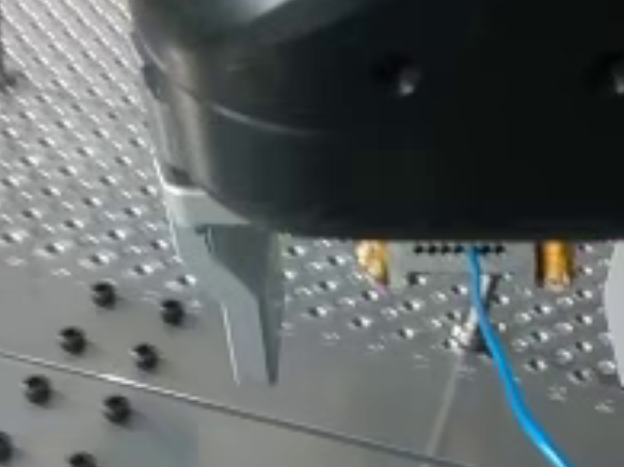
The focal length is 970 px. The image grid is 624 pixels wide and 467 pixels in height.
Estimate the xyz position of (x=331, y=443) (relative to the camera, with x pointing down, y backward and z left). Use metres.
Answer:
(0.080, -0.367, -0.007)

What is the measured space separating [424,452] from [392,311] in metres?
0.084

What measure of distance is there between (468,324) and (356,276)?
5.8 centimetres

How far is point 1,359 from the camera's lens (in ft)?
1.252

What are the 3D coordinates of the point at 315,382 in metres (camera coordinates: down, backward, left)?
(0.061, -0.393, -0.001)

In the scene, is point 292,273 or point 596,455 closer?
point 596,455

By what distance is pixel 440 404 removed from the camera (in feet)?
1.284

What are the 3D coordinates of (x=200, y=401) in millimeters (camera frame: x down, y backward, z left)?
(65, -377, 43)

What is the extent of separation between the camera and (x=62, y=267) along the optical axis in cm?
43.1

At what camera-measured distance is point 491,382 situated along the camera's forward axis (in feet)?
1.332

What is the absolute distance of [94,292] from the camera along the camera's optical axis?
0.413 m

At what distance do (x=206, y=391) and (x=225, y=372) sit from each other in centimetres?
1.4

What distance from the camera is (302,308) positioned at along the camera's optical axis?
0.429 metres

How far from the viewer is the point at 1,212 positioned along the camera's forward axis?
45.8 cm

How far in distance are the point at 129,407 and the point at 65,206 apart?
13.9 cm

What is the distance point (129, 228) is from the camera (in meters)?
0.461

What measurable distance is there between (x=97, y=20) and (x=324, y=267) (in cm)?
26.9

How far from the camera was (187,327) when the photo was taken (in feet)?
1.346

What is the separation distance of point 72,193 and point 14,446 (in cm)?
16.1
